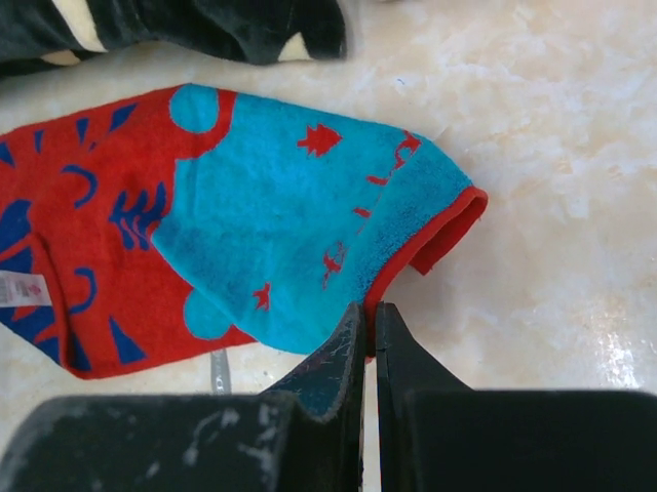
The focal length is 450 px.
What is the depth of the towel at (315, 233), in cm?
30.6
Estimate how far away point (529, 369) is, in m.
0.26
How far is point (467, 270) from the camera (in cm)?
28.4
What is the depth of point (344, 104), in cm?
33.0
